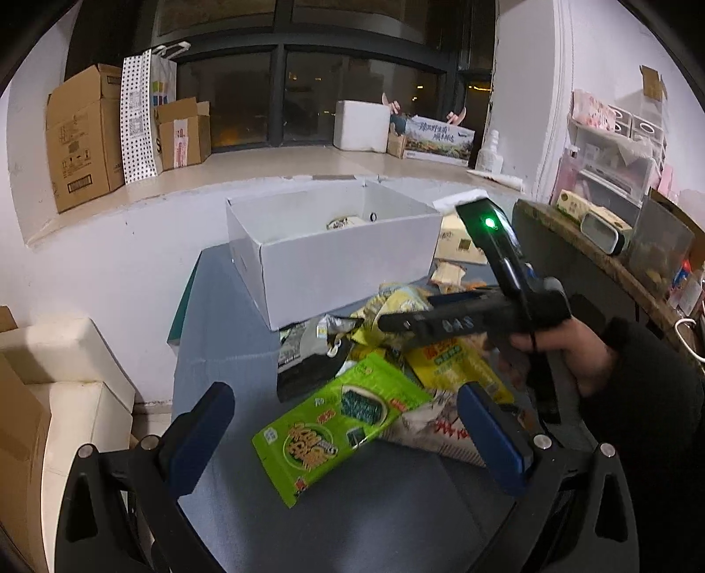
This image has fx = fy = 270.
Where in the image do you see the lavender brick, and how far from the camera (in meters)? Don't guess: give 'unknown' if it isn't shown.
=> unknown
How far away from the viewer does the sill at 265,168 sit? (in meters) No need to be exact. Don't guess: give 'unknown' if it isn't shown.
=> Estimated at 0.54 metres.
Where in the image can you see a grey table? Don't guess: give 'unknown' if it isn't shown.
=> 211,351
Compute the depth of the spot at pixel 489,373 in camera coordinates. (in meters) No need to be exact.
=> 0.28 metres, roughly.
